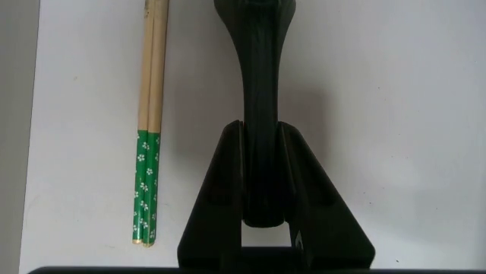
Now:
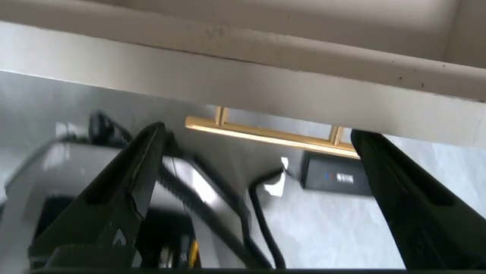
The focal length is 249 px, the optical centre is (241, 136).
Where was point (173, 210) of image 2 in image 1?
out of view
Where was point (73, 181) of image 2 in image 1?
out of view
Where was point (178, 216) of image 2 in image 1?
out of view
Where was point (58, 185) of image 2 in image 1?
out of view
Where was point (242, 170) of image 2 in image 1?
out of view
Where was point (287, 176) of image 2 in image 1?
out of view
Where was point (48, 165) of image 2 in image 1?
out of view
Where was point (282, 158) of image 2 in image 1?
out of view
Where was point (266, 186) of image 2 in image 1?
out of view
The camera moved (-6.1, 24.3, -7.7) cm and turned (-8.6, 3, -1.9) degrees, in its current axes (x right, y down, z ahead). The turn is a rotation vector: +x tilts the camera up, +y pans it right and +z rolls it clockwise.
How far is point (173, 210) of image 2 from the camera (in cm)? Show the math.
In image 1: out of view, so can't triangulate
Depth by eye ≈ 45.2 cm
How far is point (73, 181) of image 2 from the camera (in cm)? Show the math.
In image 1: out of view, so can't triangulate
Depth by eye ≈ 46.2 cm
